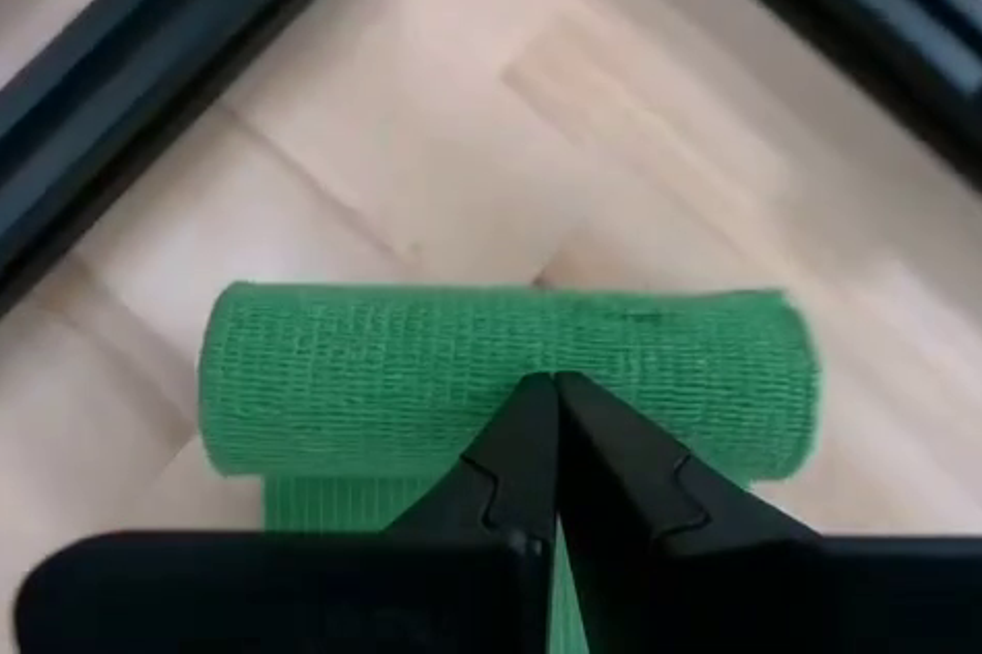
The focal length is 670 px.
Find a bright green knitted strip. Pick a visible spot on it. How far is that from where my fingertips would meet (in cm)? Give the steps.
Where the fingertips would meet: at (558, 404), depth ≈ 11.0 cm
Bright green knitted strip: at (356, 375), depth ≈ 11.5 cm
Forward = object depth − fingertip depth = 11.5 − 11.0 = 0.5 cm
Right of the fingertips ≈ -3.4 cm
Down from the fingertips ≈ -0.4 cm
Straight-line distance = √(forward² + right² + down²) = √(0.5² + (-3.4)² + (-0.4)²) = 3.5 cm
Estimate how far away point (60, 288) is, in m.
0.144
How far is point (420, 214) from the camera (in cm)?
15.1
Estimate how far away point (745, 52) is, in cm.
16.0
